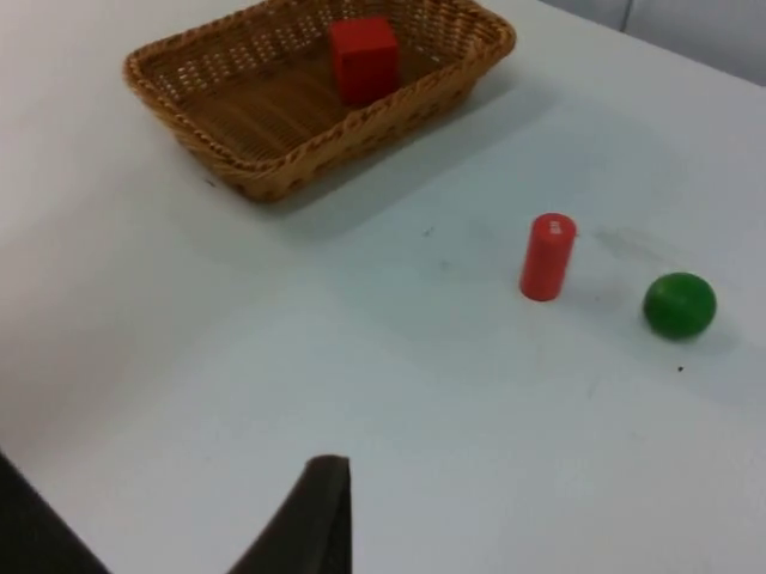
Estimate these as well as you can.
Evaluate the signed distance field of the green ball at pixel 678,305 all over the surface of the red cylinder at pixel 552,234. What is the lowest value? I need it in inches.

approximately 2.0 inches

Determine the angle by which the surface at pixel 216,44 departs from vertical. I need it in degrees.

approximately 15°

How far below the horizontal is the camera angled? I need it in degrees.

approximately 48°

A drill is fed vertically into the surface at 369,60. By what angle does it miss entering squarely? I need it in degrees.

approximately 89°

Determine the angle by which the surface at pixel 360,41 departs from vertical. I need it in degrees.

approximately 87°

